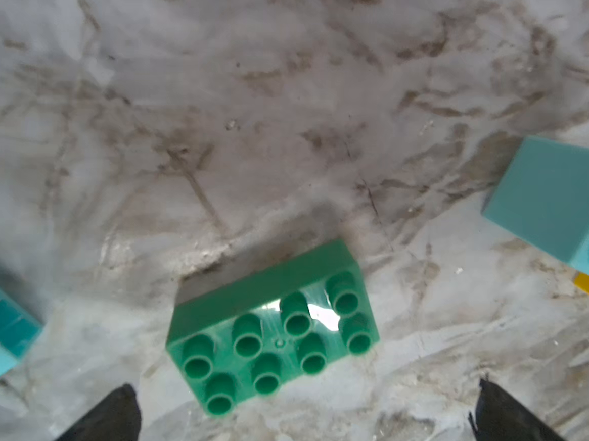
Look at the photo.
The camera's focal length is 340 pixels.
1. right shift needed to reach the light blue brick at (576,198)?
yes
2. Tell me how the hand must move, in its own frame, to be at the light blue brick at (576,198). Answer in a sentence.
It's 0.083 m right, 0.043 m up and 0.033 m forward in the gripper's frame.
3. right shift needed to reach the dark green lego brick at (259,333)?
no
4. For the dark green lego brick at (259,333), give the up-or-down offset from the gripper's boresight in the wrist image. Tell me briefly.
0.008 m up in the tool frame.
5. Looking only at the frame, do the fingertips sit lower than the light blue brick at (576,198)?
Yes.
